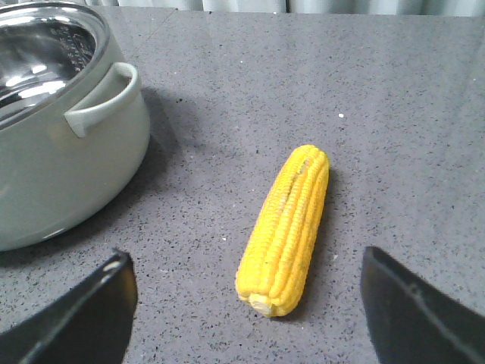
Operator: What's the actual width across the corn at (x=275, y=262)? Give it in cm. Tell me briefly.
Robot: Somewhere near 4.7 centimetres.
